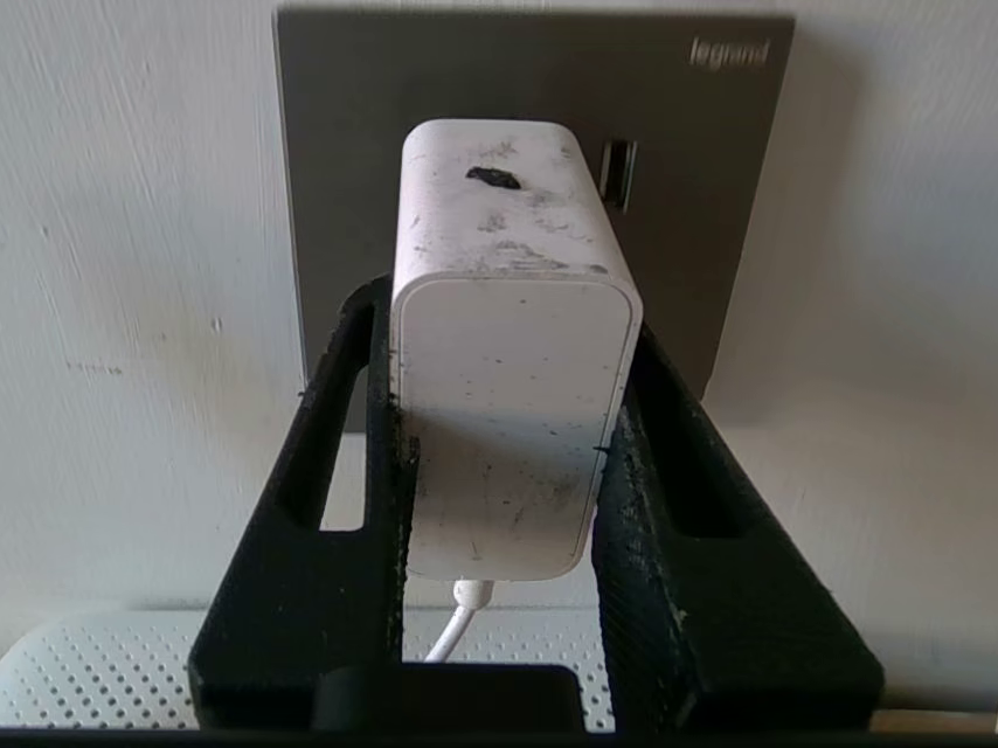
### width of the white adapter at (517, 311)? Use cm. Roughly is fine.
3 cm.

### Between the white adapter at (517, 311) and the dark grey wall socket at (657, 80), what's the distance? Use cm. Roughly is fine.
7 cm.

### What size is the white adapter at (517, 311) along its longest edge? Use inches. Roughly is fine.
3 in.

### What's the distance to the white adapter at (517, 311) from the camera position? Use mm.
93 mm.

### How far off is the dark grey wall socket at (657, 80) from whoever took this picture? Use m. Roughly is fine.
0.14 m.

